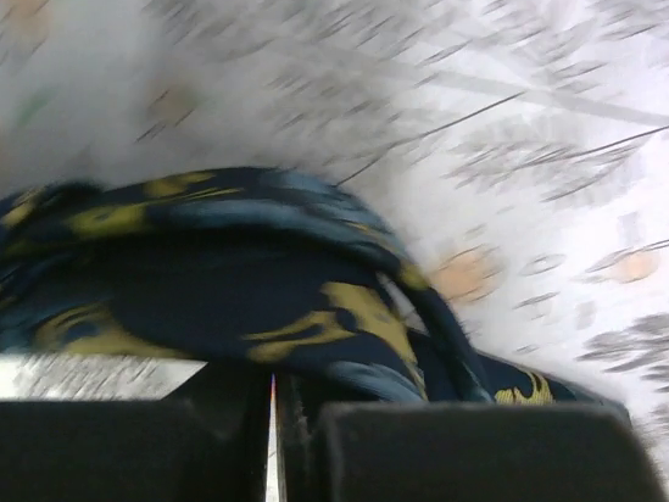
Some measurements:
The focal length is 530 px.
Work out how far the surface at (78, 54) is from the camera's viewpoint. Answer in meters. Return JSON.
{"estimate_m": 0.121}
Is the surface at (522, 70) more in the foreground than the surface at (349, 395)? Return JSON.
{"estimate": false}
How far apart, point to point, are the surface at (78, 54) and the surface at (349, 395) (meters)? Return JSON.
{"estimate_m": 0.103}
In this image, which is closer: the surface at (568, 113) or the surface at (664, 389)? Return JSON.
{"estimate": "surface at (568, 113)"}
Any idea how far the surface at (490, 5) is from the surface at (568, 113) (meters)? Return JSON.
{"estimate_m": 0.034}
how far the surface at (522, 70) from the surface at (664, 389)
Answer in meters. Return JSON.
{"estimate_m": 0.111}
Tell me the distance from the camera to the surface at (490, 5). Answer in meters. Return JSON.
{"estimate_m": 0.127}
